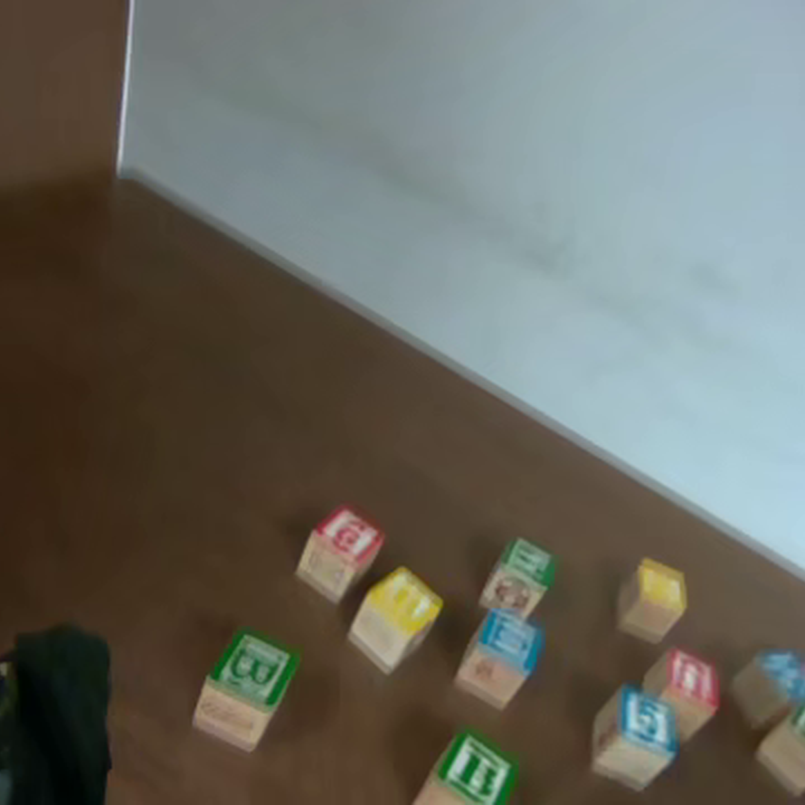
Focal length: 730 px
If the photo were rotated 180 degrees, which side of the wooden cube at (x=399, y=613) would the block at (x=244, y=689) be on, right or left?
Right

In a horizontally flipped copy of this photo, which side would the wooden cube at (x=399, y=613) be on compared with the block at (x=244, y=689), right or left?
Left

